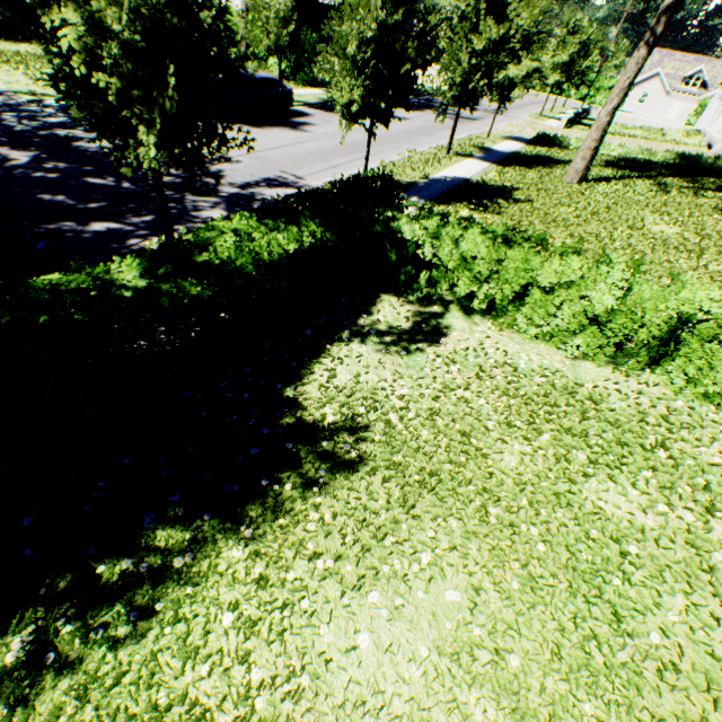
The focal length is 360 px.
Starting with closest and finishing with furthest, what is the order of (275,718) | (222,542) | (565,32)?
1. (275,718)
2. (222,542)
3. (565,32)

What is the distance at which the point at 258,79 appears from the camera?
17266mm

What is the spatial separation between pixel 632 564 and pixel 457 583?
184 centimetres

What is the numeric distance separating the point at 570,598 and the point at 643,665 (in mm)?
644

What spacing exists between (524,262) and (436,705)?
574 cm

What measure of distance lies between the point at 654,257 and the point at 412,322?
308 inches

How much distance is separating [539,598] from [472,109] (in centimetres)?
1902

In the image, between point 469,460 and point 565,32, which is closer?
point 469,460

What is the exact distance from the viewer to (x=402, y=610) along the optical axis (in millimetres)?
3223

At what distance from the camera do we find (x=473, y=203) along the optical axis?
42.5 feet

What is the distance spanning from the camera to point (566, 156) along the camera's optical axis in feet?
68.7

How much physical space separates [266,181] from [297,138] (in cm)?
599

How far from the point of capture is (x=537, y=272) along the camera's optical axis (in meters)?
5.88

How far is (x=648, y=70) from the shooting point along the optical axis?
57.5 meters

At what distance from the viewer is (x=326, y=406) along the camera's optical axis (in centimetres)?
509

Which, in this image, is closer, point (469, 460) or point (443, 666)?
point (443, 666)

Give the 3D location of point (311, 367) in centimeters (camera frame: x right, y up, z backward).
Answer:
(-77, -10, -563)

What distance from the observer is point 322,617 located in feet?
10.4

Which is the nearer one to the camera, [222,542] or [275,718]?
[275,718]

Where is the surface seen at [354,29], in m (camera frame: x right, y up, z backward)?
(-0.16, 8.40, -9.16)

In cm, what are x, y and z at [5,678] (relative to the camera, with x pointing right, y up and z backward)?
(-274, -245, -278)

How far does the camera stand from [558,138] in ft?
76.0

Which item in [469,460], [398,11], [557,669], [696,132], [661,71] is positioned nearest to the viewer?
[557,669]
